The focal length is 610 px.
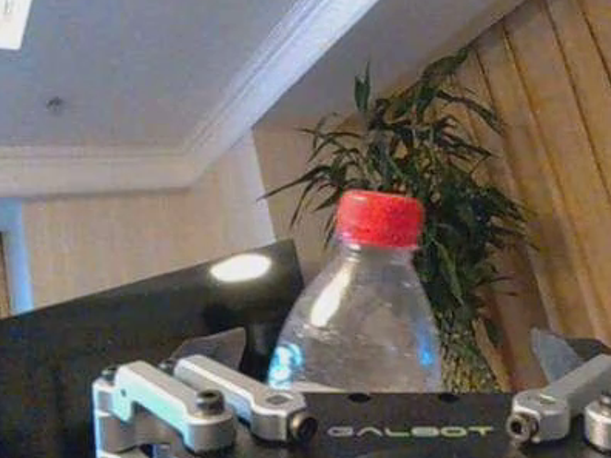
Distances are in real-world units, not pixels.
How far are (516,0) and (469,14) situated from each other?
20.9 centimetres

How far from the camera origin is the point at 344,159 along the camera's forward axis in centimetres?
244.8

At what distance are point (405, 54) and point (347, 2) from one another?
45.6 centimetres

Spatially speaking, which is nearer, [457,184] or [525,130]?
[457,184]

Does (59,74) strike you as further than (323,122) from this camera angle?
No

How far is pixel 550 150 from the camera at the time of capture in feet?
7.895

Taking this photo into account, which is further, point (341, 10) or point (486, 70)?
point (486, 70)

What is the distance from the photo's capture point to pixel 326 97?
111.68 inches

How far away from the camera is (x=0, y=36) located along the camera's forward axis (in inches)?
89.56

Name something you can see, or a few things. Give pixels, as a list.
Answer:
- bottle (360, 306)

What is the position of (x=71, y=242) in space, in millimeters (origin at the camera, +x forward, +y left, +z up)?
(3300, 1222, -70)

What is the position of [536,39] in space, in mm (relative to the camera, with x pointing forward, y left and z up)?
(2420, -968, 797)

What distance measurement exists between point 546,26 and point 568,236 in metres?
0.870

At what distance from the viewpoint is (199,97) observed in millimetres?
3058

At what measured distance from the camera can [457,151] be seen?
234.2cm

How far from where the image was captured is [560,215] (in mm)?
2389

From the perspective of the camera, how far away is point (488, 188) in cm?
213.7

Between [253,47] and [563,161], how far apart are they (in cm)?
142.4
